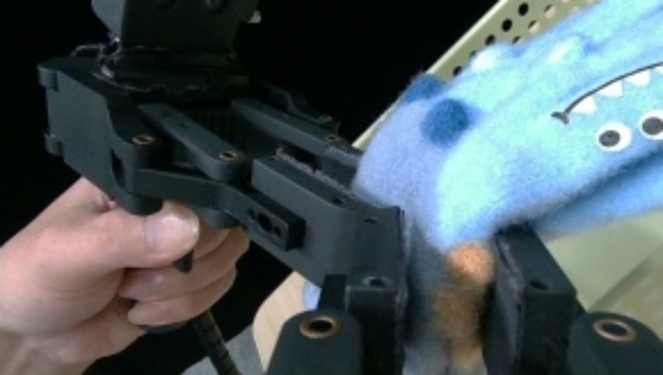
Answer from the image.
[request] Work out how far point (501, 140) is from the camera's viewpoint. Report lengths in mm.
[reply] 93 mm.
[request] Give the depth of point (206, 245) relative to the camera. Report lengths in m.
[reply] 0.191 m.
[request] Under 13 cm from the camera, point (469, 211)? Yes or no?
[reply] Yes.
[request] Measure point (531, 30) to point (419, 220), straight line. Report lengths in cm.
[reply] 29.1 cm.
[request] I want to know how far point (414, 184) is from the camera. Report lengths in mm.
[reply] 107 mm.
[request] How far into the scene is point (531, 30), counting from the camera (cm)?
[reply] 33.8 cm.
